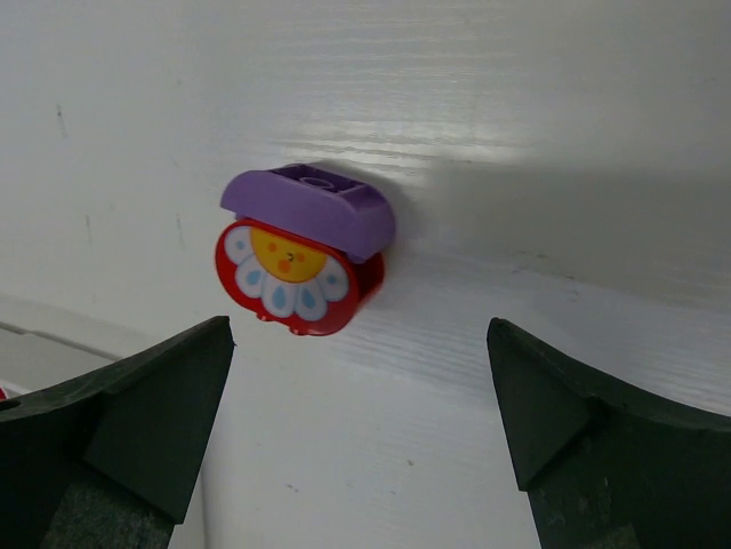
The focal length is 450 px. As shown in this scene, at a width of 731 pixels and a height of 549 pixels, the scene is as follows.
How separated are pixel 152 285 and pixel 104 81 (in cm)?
10.2

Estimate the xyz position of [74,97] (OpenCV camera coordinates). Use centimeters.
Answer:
(-15.0, -8.6, 22.0)

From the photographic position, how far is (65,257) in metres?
0.257

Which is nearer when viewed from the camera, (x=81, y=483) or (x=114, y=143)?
(x=81, y=483)

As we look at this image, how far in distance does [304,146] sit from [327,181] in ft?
0.065

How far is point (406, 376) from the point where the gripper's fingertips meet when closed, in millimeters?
63

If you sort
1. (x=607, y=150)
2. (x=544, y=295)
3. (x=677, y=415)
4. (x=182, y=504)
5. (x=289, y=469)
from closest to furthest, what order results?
1. (x=677, y=415)
2. (x=182, y=504)
3. (x=607, y=150)
4. (x=544, y=295)
5. (x=289, y=469)

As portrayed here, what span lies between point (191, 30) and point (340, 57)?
7.1cm

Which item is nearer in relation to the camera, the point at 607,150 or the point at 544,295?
the point at 607,150

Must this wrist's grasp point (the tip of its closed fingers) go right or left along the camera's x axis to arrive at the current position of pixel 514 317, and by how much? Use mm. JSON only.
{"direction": "right", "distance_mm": 61}

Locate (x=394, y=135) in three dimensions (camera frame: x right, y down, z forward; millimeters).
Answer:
(7, -52, 172)

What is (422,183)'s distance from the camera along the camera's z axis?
0.572 feet

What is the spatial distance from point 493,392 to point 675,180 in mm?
104

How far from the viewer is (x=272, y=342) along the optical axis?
22.2 centimetres

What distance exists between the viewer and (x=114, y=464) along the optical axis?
0.275 feet

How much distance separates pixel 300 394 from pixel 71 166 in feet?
0.558

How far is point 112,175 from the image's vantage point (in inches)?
8.91

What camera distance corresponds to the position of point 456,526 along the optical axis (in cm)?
21.7

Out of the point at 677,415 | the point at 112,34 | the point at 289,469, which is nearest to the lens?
the point at 677,415

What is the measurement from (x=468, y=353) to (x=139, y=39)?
20.0cm

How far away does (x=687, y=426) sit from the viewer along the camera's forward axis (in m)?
0.062

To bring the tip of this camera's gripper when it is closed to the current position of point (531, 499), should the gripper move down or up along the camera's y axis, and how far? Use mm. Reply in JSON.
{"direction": "down", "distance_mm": 36}

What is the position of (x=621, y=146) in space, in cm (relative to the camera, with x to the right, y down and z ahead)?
(8.2, -4.1, 14.8)

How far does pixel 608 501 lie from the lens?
72 mm

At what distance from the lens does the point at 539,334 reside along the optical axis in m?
0.176

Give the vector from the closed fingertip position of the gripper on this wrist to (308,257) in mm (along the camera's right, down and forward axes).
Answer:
(-19, -24, 16)

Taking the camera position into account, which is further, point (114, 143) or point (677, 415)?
point (114, 143)
